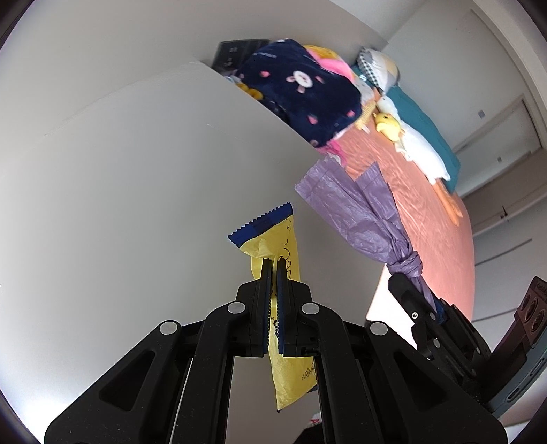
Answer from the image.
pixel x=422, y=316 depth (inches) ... 4.4
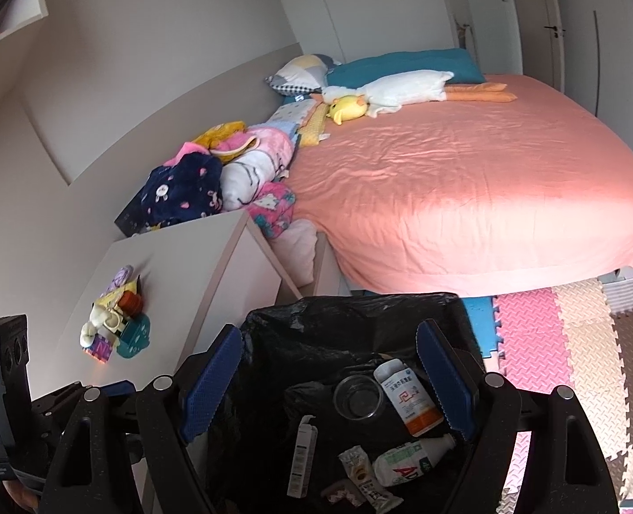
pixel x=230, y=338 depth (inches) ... 4.0
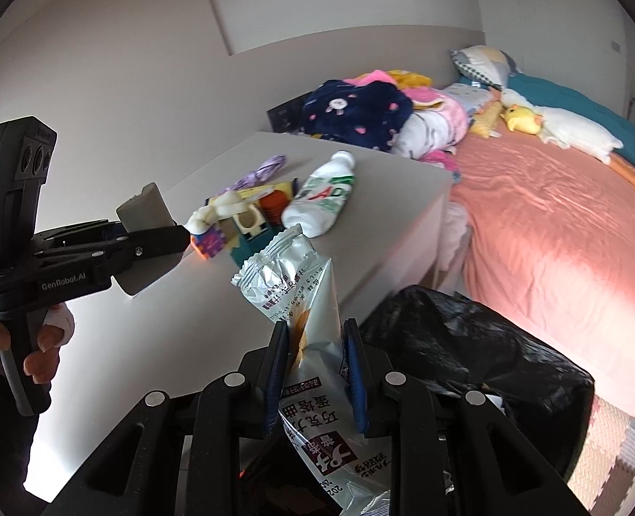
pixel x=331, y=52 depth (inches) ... 25.1
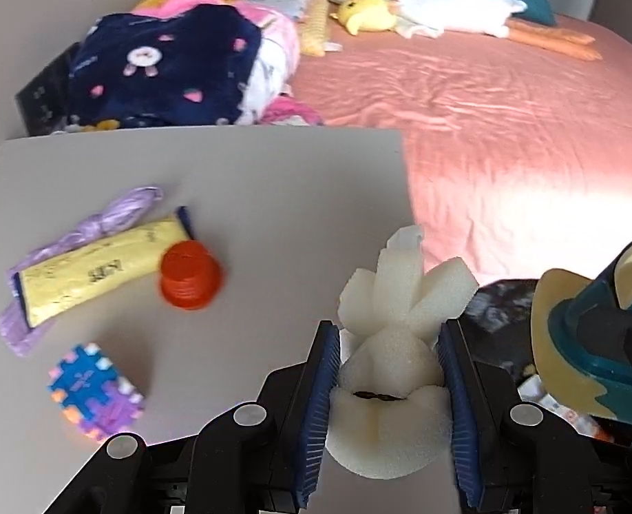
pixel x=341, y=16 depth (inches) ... 51.2
